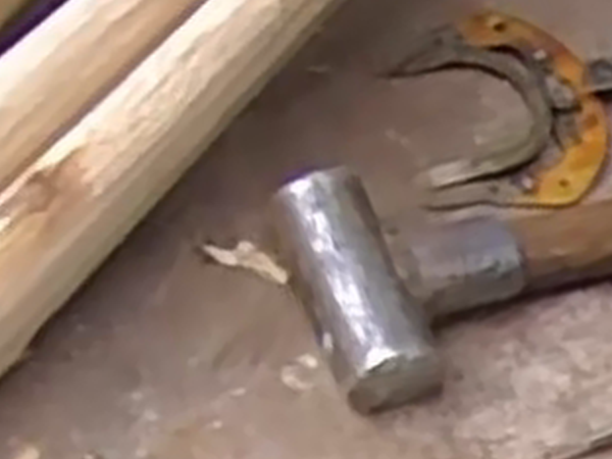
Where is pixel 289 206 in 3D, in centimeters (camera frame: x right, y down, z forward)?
(-0.7, -0.9, 55.2)

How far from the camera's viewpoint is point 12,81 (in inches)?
21.03

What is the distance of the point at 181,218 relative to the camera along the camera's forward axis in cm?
58.4

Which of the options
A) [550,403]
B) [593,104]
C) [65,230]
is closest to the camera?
[65,230]

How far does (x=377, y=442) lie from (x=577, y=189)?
15.4 cm

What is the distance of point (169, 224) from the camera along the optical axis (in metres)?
0.58

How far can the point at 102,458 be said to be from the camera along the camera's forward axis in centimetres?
51.7

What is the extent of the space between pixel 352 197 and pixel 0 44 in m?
0.16

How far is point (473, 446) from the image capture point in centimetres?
54.0

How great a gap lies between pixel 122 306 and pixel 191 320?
0.093 ft

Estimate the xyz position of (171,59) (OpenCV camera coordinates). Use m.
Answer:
(-0.051, -0.065, 0.538)

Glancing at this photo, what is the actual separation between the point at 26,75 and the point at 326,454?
18.5 centimetres

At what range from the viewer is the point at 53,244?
1.634ft

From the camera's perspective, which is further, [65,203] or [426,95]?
[426,95]

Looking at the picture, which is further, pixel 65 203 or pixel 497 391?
pixel 497 391

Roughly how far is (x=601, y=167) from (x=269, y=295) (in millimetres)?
161

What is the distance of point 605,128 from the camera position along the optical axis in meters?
0.63

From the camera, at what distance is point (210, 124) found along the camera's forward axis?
1.774ft

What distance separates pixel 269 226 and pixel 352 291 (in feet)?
0.18

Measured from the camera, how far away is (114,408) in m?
0.53

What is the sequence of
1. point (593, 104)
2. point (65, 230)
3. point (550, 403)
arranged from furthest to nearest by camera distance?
point (593, 104), point (550, 403), point (65, 230)

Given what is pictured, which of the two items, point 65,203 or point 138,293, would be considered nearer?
point 65,203

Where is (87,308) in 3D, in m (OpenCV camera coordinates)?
(-0.087, 0.031, 0.552)
